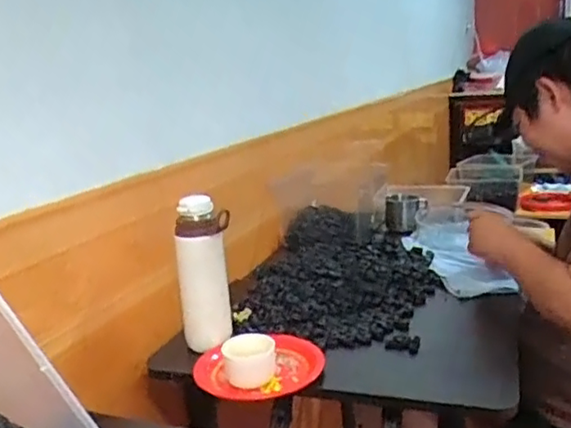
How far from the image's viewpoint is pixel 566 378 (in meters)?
0.904

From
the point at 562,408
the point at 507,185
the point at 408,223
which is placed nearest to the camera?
the point at 562,408

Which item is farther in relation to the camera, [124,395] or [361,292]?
[361,292]

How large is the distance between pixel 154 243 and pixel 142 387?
0.220 meters

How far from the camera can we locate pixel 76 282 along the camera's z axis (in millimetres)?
807

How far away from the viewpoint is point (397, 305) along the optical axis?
38.99 inches

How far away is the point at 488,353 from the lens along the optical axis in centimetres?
92.8

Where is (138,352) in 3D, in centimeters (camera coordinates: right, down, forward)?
(-22.3, 21.1, 92.8)

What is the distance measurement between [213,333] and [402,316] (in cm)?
30.2

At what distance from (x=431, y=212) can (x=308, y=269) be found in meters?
0.465

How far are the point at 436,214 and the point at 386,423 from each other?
60.9 cm

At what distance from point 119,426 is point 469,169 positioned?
91.62 inches

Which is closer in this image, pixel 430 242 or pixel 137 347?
pixel 137 347

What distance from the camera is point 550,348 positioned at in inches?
36.37

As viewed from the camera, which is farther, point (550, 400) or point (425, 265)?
point (425, 265)

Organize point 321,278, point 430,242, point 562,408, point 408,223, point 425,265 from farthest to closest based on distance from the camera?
point 408,223
point 430,242
point 425,265
point 321,278
point 562,408

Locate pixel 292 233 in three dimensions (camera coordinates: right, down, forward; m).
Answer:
(0.015, 0.043, 1.352)

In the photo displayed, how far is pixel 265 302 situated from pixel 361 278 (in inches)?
6.91

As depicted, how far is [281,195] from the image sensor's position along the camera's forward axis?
145.5cm

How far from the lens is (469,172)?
8.852 ft

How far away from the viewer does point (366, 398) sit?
0.748 m

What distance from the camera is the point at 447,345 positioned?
3.052 feet

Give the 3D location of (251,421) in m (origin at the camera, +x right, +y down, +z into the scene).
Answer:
(-0.052, 0.317, 0.933)
